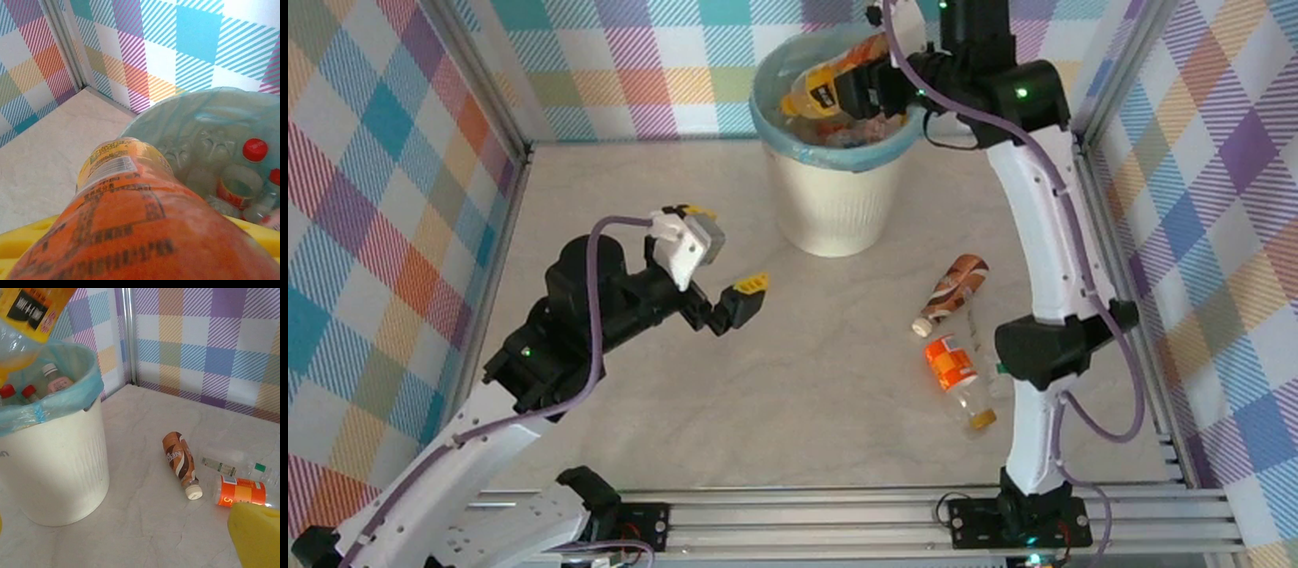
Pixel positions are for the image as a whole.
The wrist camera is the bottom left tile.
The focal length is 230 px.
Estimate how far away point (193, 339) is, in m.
0.742
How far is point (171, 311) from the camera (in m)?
0.740
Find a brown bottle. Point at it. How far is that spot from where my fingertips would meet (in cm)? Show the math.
Where the fingertips would meet: at (114, 515), depth ≈ 9.3 cm
Brown bottle: at (180, 460), depth ≈ 50.9 cm
Ahead = object depth − fingertip depth = 50.9 − 9.3 = 41.6 cm
Right of the fingertips ≈ 15.0 cm
Down from the fingertips ≈ 3.5 cm
Distance = √(ahead² + right² + down²) = √(41.6² + 15.0² + 3.5²) = 44.4 cm
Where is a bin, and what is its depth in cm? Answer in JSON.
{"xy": [45, 474], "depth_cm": 36.7}
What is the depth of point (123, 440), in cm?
66.6
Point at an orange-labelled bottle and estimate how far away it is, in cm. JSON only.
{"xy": [241, 493], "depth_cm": 41.8}
